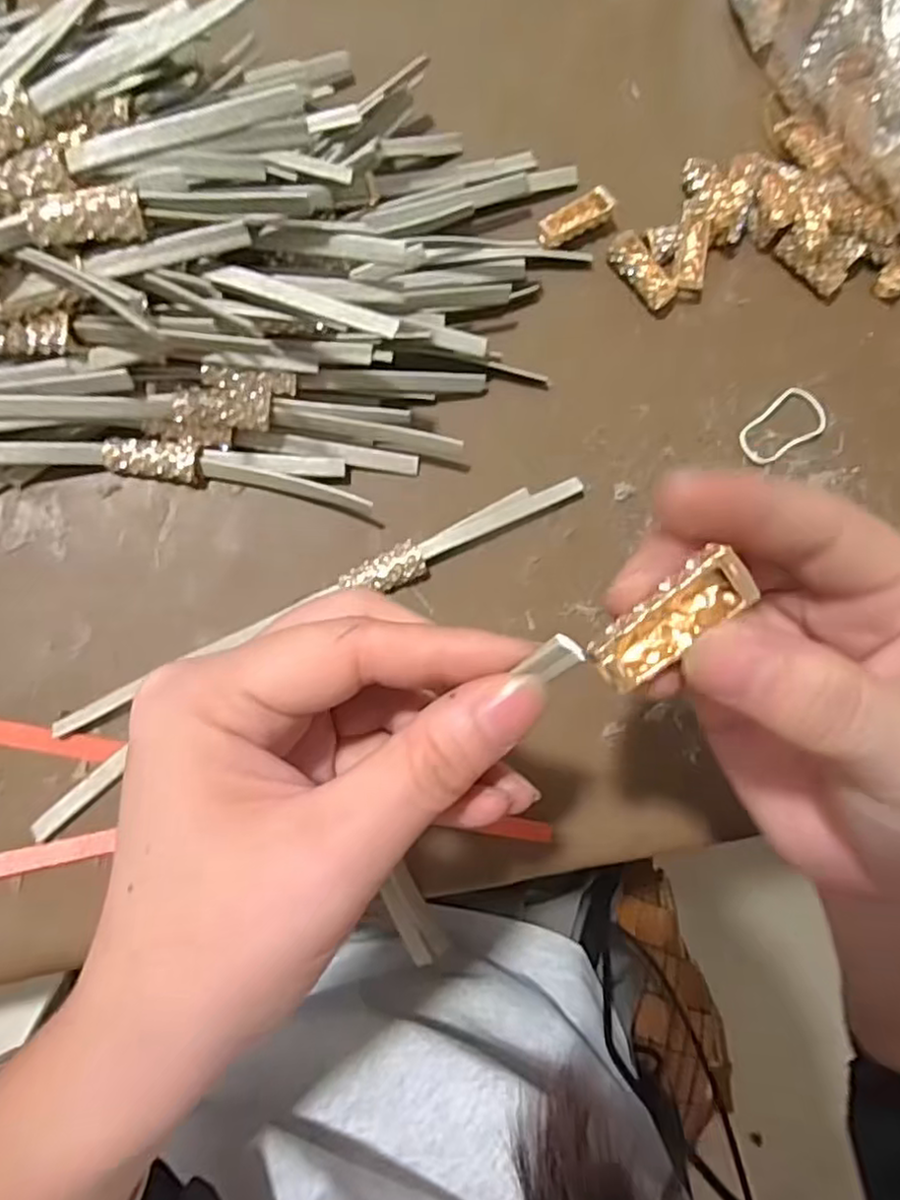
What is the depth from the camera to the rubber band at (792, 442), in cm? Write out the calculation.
Edges: (740, 451), (821, 404)
True size parallel to the image plane ≈ 4.4 cm
Size in pixels = √((821 - 740)² + (451 - 404)²) = 94 px
Focal length ≈ 680 px
Depth = focal length × true size / size in pixels = 680 × 4.4 / 94 = 31.8 cm
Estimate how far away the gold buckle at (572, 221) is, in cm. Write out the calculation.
Edges: (539, 241), (614, 197)
True size parallel to the image plane ≈ 3.9 cm
Size in pixels = √((614 - 539)² + (241 - 197)²) = 87 px
Depth = focal length × true size / size in pixels = 680 × 3.9 / 87 = 30.5 cm
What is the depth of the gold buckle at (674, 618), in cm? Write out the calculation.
Edges: (601, 676), (744, 565)
True size parallel to the image plane ≈ 3.9 cm
Size in pixels = √((744 - 601)² + (676 - 565)²) = 181 px
Depth = focal length × true size / size in pixels = 680 × 3.9 / 181 = 14.7 cm
